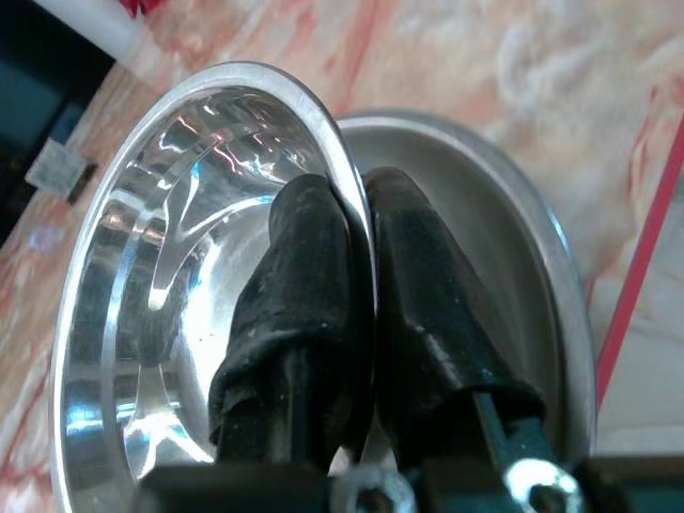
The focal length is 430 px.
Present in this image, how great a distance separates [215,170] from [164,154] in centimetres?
1.9

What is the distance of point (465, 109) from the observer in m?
0.181

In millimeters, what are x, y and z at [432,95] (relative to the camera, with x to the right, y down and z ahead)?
(42, -71, 197)

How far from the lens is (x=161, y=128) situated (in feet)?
0.473

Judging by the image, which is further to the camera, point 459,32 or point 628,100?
point 459,32

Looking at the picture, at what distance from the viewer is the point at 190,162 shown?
15.4 centimetres

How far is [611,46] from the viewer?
15.2 centimetres

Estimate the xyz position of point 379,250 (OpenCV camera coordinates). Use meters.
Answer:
(0.006, 0.000, 0.070)

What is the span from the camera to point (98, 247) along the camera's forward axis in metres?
0.171

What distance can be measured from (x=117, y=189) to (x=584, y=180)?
16.4 cm

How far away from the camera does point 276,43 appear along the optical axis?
339 mm

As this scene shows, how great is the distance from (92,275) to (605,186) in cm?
18.8

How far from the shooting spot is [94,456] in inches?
6.17

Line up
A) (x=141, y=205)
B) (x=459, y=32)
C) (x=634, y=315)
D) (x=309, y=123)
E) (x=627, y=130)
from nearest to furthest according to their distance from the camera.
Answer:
(x=309, y=123), (x=634, y=315), (x=627, y=130), (x=141, y=205), (x=459, y=32)

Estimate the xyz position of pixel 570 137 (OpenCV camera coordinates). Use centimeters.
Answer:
(7.8, -3.9, 14.7)

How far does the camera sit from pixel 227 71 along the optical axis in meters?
0.115

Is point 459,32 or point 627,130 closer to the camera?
point 627,130

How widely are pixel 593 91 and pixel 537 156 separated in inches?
1.15

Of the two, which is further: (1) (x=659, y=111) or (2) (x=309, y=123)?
(1) (x=659, y=111)

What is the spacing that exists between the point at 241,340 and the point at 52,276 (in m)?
0.538

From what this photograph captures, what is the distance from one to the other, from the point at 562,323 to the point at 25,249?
2.486 feet

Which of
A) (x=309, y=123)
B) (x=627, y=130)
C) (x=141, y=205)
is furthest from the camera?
(x=141, y=205)

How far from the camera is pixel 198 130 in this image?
5.63 inches
